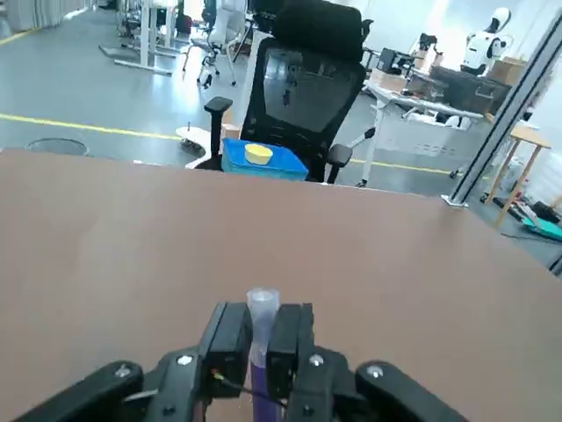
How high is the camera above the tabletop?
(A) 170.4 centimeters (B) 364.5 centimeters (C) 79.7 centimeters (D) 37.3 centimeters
(D) 37.3 centimeters
